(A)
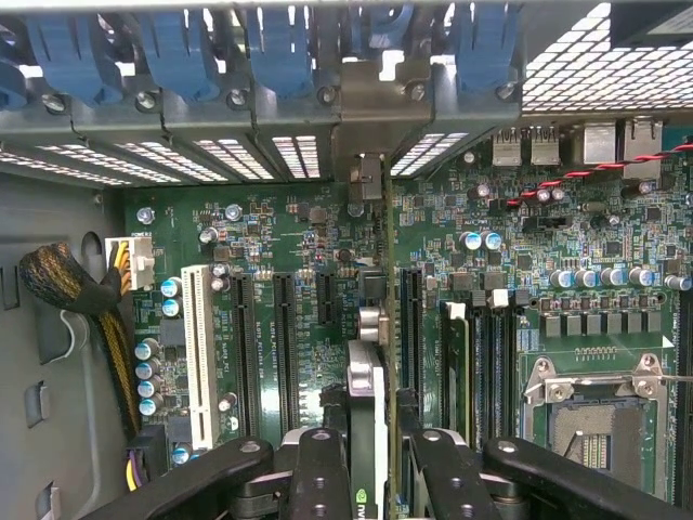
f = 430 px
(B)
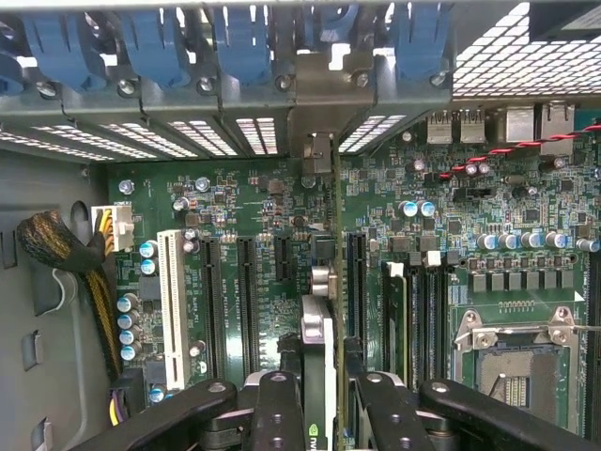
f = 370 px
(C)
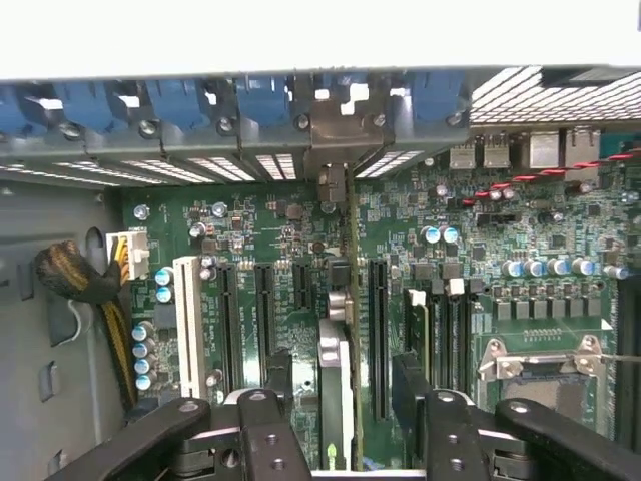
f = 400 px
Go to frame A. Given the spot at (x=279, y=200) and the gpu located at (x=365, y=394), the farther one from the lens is the spot at (x=279, y=200).
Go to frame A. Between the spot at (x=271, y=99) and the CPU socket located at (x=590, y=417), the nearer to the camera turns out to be the spot at (x=271, y=99).
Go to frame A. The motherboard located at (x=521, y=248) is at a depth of 20.9 centimetres.
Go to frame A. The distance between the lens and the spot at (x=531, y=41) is 10.0 centimetres.
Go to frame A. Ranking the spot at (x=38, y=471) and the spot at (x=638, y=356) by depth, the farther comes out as the spot at (x=638, y=356).
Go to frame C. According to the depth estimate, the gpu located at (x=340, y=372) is 14.6 centimetres from the camera.
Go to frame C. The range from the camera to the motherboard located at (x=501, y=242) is 21.8 centimetres.
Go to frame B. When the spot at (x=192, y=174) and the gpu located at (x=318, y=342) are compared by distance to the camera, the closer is the gpu located at (x=318, y=342).
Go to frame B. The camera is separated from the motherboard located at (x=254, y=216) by 20.5 centimetres.
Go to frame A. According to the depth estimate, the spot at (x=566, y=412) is 21.4 centimetres from the camera.
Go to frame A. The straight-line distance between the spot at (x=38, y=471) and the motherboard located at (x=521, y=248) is 21.9 centimetres.
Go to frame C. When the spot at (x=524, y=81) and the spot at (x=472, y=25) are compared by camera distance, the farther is the spot at (x=524, y=81).
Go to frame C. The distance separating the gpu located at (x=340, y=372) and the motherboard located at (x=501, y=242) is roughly 12.7 centimetres.
